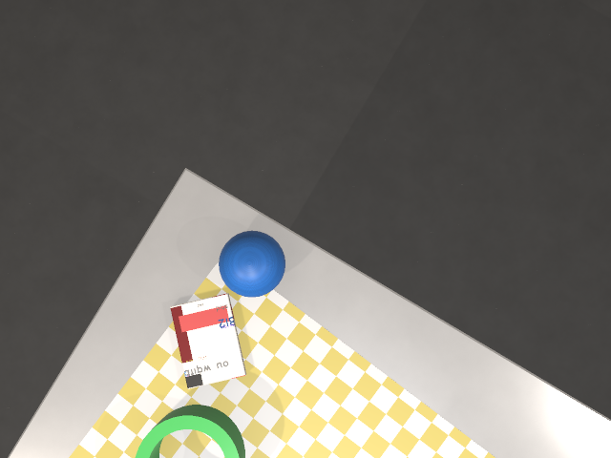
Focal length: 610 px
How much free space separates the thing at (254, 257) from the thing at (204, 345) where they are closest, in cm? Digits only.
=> 1.4
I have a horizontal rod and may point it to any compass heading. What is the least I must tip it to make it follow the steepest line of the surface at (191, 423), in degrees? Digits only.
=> 0
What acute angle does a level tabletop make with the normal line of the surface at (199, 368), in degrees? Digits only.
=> 90
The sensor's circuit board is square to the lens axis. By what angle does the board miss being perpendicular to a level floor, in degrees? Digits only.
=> 86
